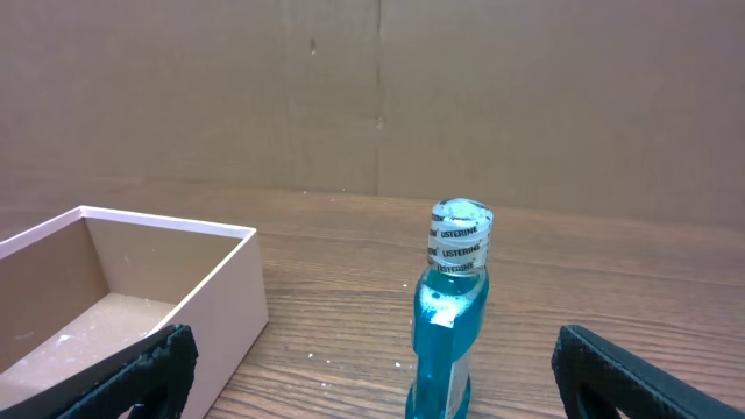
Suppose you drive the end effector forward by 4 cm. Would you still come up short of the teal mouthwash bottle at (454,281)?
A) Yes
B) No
A)
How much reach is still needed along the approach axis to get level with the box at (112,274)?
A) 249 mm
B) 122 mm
A)
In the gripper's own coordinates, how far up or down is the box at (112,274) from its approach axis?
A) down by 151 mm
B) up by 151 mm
A)
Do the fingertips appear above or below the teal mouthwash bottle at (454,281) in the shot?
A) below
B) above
A)
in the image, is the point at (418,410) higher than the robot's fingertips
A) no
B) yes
A)
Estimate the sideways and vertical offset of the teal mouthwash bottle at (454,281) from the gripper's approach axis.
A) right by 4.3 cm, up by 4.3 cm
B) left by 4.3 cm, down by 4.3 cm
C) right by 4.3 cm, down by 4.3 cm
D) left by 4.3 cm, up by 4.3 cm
C)
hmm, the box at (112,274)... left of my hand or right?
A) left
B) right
A)
